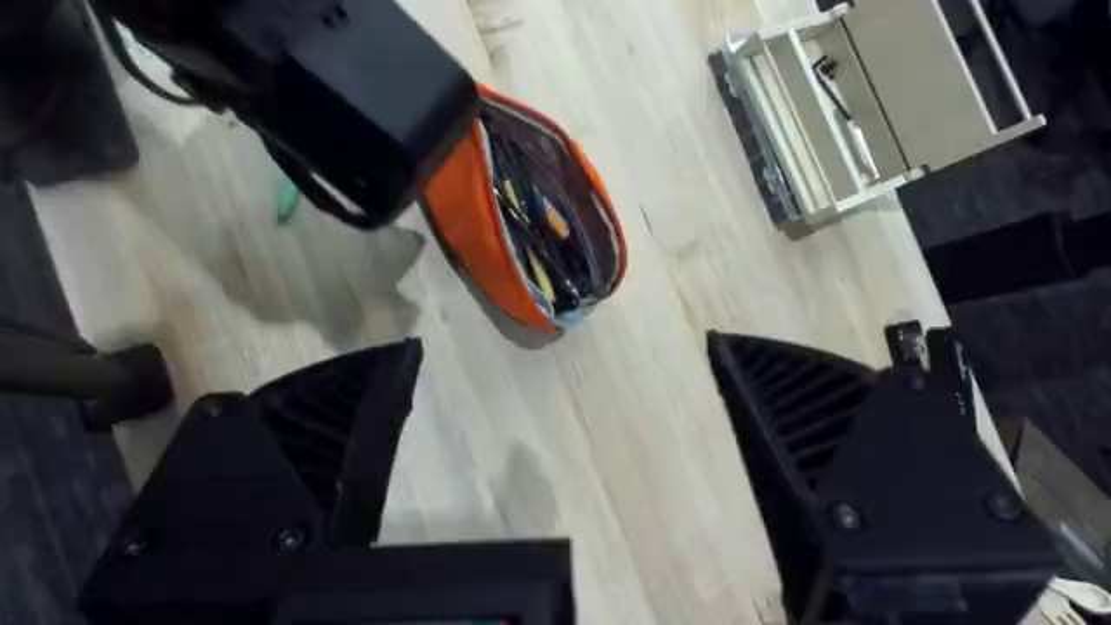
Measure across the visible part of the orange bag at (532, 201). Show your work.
True size ≈ 13.6 cm
Edges: (458, 268), (583, 155)
Size in the image = √((583 − 458)² + (268 − 155)²) = 169 px
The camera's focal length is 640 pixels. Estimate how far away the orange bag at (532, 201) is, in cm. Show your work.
Distance from the camera = focal length × true size / size in the image = 640 × 13.6 / 169 = 51.5 cm
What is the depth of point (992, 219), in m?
1.859
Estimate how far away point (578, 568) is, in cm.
51.2
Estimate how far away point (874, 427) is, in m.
0.128
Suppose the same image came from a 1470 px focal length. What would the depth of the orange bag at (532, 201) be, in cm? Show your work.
Distance from the camera = focal length × true size / size in the image = 1470 × 13.6 / 169 = 118.3 cm
